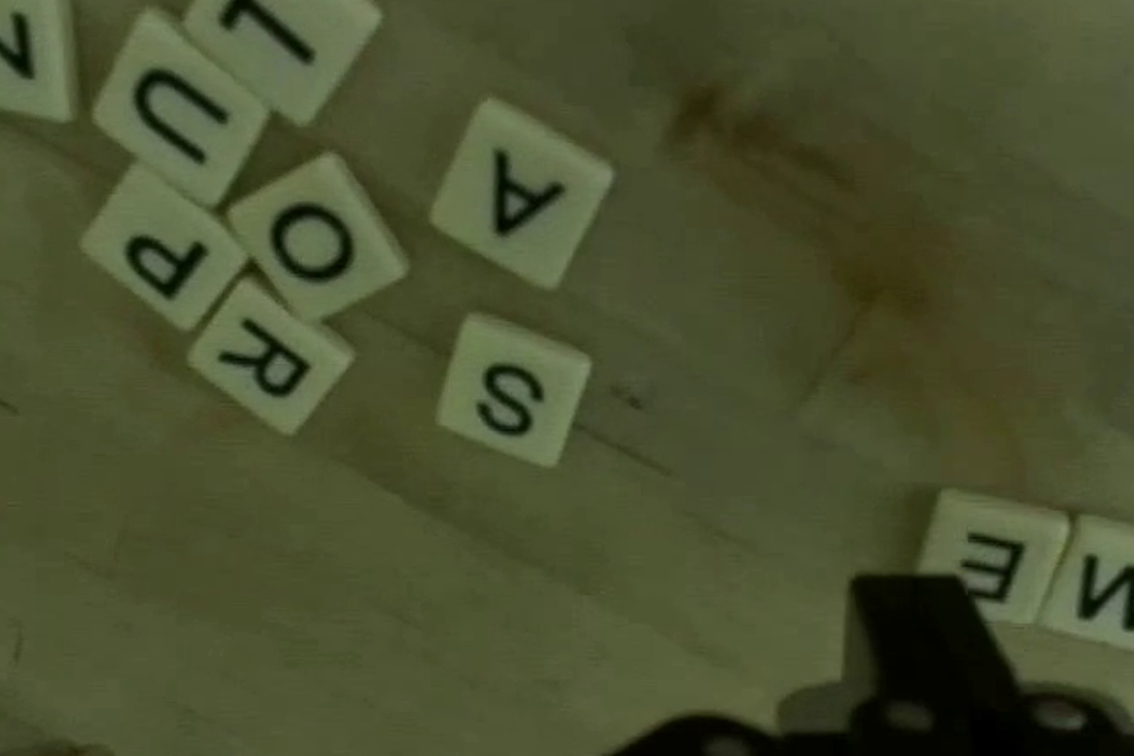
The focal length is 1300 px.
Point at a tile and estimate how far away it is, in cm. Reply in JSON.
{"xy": [527, 182], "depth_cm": 16.6}
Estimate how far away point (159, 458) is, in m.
0.206
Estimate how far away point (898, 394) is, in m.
0.177
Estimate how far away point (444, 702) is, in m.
0.228
